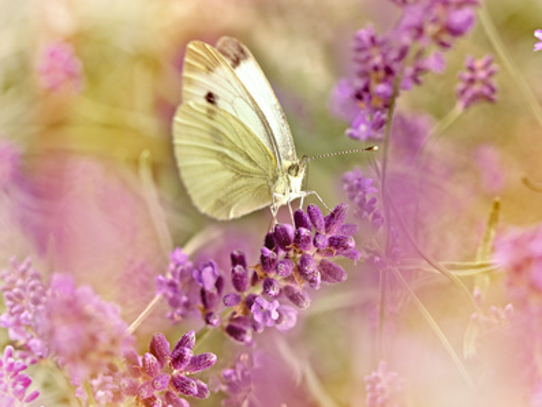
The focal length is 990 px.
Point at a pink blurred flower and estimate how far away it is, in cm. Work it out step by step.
Location: (81, 329)
Endpoints: (52, 277), (105, 368)
Size in pixels = √((105 - 52)² + (368 - 277)²) = 105 px
True size ≈ 1.7 cm
Depth = focal length × true size / size in pixels = 990 × 1.7 / 105 = 16.0 cm
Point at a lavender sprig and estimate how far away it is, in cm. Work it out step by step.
Location: (281, 275)
Endpoints: (209, 325), (347, 211)
Size in pixels = √((347 - 209)² + (325 - 211)²) = 179 px
True size ≈ 3.0 cm
Depth = focal length × true size / size in pixels = 990 × 3.0 / 179 = 16.6 cm
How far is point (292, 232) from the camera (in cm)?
16.8
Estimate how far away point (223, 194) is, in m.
0.22
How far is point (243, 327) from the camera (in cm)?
16.8
